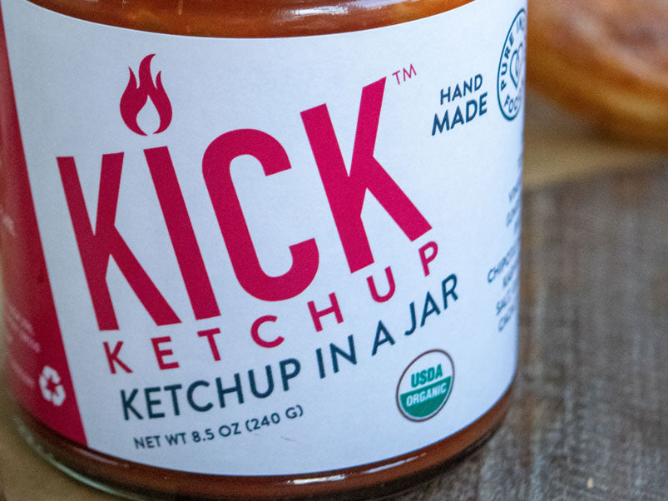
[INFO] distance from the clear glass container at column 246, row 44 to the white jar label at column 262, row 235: 26 mm
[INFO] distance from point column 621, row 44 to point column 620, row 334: 74 mm
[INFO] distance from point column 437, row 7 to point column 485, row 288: 43 mm
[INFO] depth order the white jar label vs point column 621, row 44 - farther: Point column 621, row 44
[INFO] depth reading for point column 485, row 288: 301 mm
